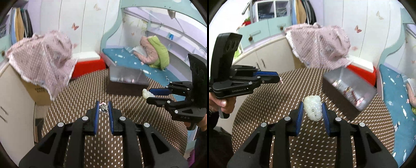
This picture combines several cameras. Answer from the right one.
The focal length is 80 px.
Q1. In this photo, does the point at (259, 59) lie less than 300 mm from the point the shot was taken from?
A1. No.

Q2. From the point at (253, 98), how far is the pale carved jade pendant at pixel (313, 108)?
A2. Approximately 263 mm.

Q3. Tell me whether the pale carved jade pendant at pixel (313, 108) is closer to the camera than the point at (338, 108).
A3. Yes.

